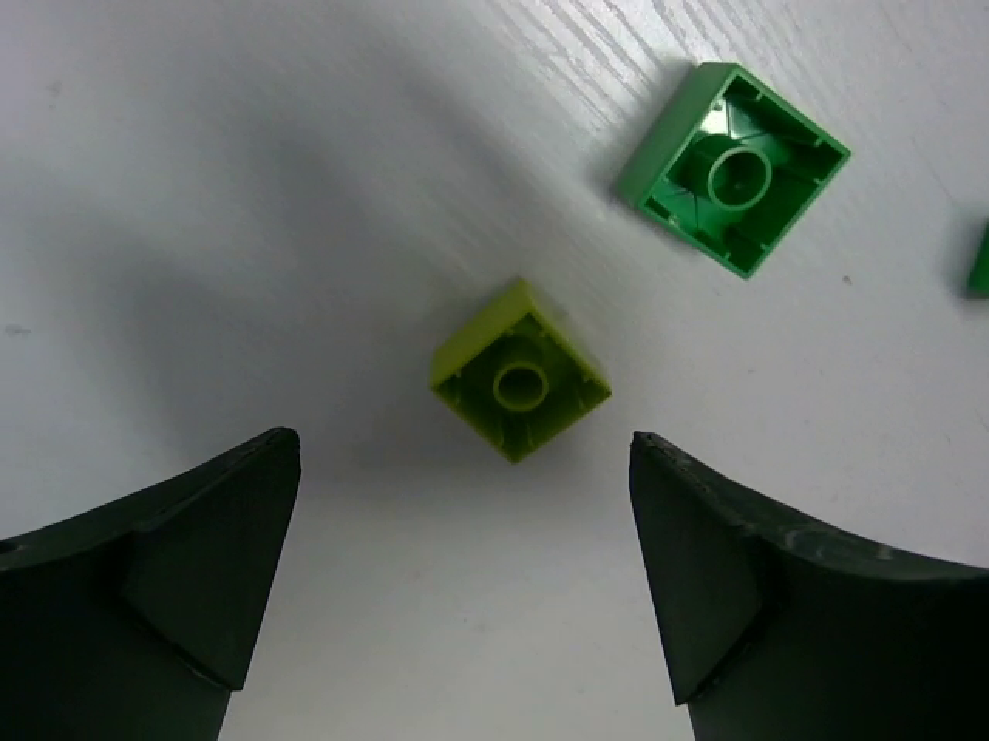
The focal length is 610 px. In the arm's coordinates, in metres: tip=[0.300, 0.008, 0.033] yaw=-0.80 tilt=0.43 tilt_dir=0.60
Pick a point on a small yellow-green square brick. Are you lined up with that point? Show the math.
Small yellow-green square brick: at (521, 389)
Where the gripper would land: (457, 397)
Error right in the image ≈ 0.016 m
Error up in the image ≈ 0.011 m
Image right, in the arm's axes = (cos(yaw), sin(yaw)) = (cos(-0.80), sin(-0.80)) = (0.697, -0.717)
Image up, in the arm's axes = (-sin(yaw), cos(yaw)) = (0.717, 0.697)
Move = error right * image right + error up * image up = 0.016 * (0.697, -0.717) + 0.011 * (0.717, 0.697) = (0.019, -0.004) m
Goal = tip + move = (0.300, 0.008) + (0.019, -0.004) = (0.319, 0.004) m
Length of the move = sqrt(0.019^2 + (-0.004)^2) = 0.019 m
Lined up (within 0.02 m)? 0.019 < 0.02, so yes
